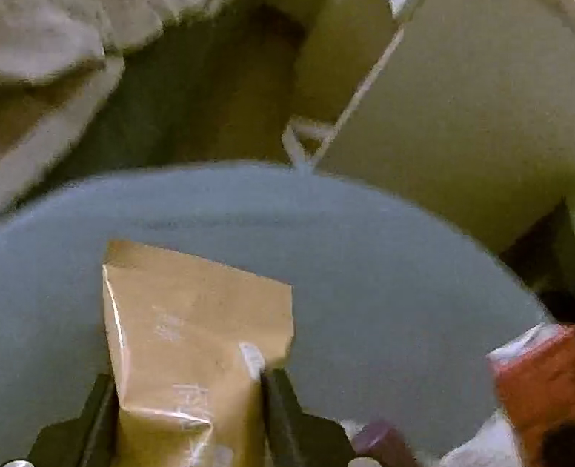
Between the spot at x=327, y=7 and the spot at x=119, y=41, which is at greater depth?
spot at x=327, y=7

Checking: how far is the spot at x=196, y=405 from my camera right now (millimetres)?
105

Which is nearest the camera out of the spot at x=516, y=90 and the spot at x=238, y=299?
spot at x=238, y=299

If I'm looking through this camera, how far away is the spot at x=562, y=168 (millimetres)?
624

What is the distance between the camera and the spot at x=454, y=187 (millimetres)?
698

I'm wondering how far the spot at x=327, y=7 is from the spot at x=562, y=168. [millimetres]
886

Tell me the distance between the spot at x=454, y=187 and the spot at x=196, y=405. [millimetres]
672

